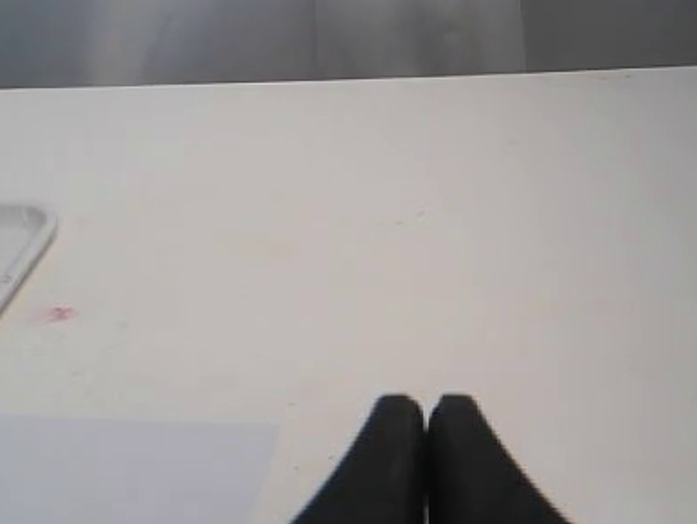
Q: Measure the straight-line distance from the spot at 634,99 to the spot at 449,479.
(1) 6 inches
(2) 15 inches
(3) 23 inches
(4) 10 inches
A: (3) 23 inches
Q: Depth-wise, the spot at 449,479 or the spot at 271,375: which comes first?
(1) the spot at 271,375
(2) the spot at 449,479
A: (2) the spot at 449,479
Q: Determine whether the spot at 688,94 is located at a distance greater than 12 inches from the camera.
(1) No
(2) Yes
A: (2) Yes
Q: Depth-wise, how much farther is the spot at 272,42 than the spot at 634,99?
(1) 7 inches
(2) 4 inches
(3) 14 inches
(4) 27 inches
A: (1) 7 inches
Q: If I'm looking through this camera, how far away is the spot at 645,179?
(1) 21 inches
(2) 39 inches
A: (1) 21 inches
